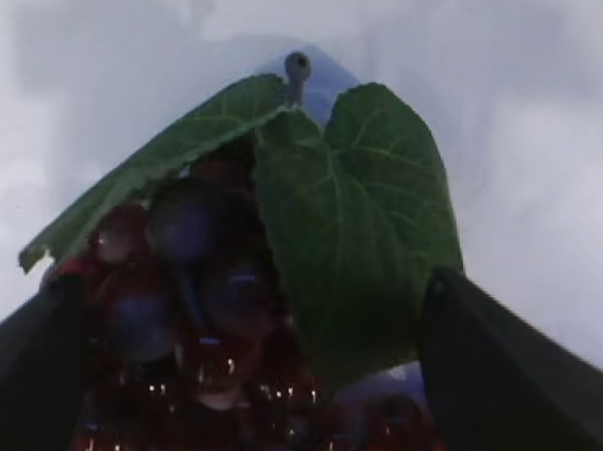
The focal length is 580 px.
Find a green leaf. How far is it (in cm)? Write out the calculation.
Location: (342, 264)
Opposite edges: (294, 111), (376, 369)
Apparent size = √((376 − 294)² + (369 − 111)²) = 271 px
Actual size ≈ 5.3 cm
Depth = focal length × actual size / apparent size = 580 × 5.3 / 271 = 11.3 cm
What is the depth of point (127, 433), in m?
0.135
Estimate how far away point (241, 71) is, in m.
0.169
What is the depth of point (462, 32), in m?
0.163
